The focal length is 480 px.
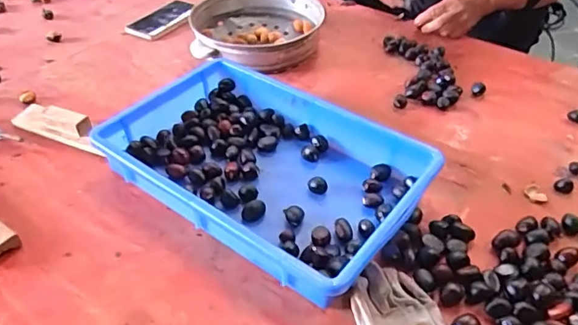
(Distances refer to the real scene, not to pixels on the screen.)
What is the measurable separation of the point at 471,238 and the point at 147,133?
17.26 inches

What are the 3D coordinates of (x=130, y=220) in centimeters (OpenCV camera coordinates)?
(-19.0, 6.9, 56.4)

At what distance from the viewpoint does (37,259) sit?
51.6 cm

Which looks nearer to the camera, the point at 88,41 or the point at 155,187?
the point at 155,187

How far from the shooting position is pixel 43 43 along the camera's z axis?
101.9 centimetres

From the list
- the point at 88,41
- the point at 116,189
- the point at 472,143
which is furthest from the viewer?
the point at 88,41

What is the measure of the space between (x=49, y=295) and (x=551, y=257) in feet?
1.742

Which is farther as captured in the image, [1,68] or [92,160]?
[1,68]

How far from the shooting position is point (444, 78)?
804mm

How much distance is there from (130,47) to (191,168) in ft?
1.480

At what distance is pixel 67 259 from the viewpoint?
518mm

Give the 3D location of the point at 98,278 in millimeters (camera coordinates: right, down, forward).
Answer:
(-204, 124, 502)

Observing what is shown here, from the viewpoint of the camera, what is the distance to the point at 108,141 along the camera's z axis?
23.63 inches

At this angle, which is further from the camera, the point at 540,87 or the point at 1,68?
the point at 1,68

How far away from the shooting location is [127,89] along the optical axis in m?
0.808

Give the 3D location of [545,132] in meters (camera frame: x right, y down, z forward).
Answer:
(0.371, -0.044, 0.717)

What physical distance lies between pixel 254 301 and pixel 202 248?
0.092 metres

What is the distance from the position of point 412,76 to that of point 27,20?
89.6 cm

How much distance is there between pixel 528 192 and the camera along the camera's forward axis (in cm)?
61.5

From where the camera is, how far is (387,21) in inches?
38.89

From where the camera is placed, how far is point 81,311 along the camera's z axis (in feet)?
1.528

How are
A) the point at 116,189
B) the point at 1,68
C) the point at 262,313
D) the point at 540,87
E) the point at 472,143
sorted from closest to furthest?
the point at 262,313 < the point at 116,189 < the point at 472,143 < the point at 540,87 < the point at 1,68

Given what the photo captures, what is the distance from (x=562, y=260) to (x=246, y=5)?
2.417 feet
